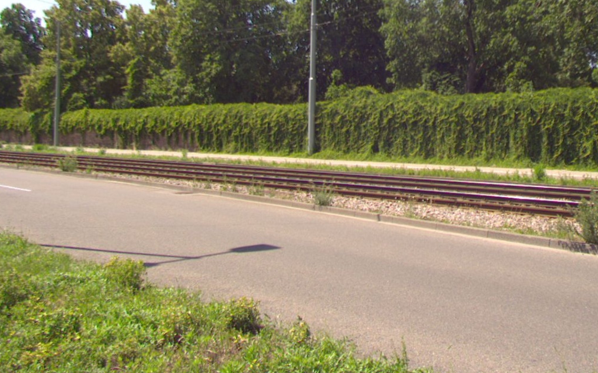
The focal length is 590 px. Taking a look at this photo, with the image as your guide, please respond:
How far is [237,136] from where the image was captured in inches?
1387

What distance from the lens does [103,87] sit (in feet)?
182

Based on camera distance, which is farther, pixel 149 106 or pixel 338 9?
pixel 149 106

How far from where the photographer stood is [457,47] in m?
34.7

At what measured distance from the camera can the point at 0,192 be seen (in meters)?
16.2

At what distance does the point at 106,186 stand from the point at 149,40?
128 feet

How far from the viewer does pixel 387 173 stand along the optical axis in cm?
2063

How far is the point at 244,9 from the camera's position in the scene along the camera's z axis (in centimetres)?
4118

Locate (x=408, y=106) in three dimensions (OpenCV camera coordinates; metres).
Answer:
(4.88, -3.44, 25.79)

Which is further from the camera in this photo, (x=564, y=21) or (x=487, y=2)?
(x=487, y=2)

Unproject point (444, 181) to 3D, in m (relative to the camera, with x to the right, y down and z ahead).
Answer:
(4.63, -0.14, 18.41)

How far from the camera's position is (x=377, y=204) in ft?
41.1

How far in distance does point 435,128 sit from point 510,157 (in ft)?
12.2

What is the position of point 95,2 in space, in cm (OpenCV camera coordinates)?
(-1904, -1706, 5754)

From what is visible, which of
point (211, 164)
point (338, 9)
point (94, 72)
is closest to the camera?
point (211, 164)

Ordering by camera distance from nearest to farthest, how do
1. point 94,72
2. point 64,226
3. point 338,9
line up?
point 64,226, point 338,9, point 94,72

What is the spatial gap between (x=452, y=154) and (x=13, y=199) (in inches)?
632

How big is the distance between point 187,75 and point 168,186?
90.8 ft

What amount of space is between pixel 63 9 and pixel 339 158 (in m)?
41.2

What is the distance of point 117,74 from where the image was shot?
5609 centimetres

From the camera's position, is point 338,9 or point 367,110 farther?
point 338,9

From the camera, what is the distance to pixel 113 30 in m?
60.3

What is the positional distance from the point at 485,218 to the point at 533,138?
12.6 m
